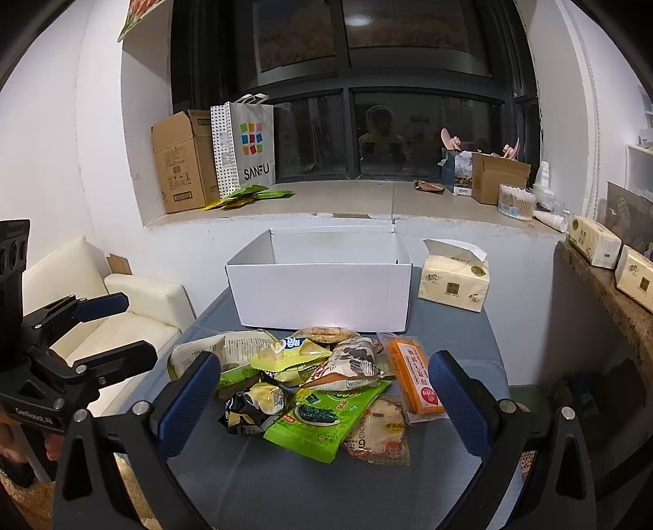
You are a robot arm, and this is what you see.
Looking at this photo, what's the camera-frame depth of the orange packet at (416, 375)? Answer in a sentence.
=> It's about 28.9 cm away.
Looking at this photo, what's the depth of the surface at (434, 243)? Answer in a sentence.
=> It's about 42.7 cm away.
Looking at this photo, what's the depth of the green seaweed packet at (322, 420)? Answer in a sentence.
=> It's about 22.8 cm away.
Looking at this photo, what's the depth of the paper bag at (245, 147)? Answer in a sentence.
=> It's about 87.5 cm away.
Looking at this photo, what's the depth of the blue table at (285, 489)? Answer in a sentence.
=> It's about 20.2 cm away.
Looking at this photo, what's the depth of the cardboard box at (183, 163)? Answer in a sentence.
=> It's about 76.4 cm away.
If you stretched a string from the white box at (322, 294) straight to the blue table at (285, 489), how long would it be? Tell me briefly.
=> 27.8 cm
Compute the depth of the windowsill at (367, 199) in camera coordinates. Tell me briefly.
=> Maybe 69.5 cm.
